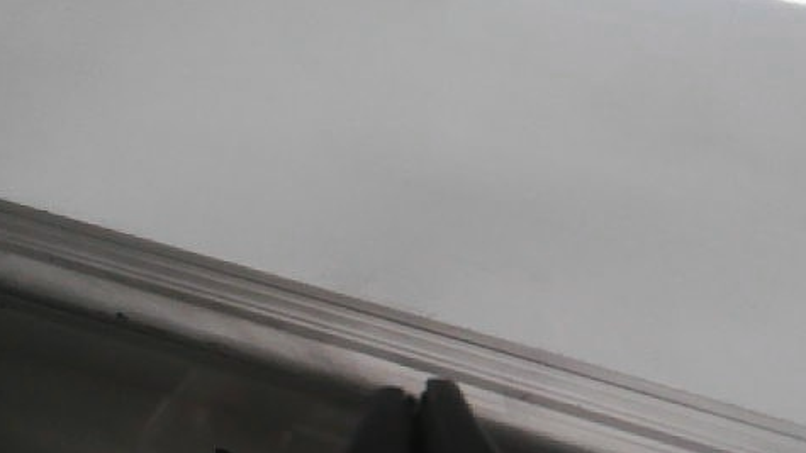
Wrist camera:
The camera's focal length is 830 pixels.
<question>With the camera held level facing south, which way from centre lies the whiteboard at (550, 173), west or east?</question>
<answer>west</answer>
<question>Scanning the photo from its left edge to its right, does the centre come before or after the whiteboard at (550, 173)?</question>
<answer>before</answer>
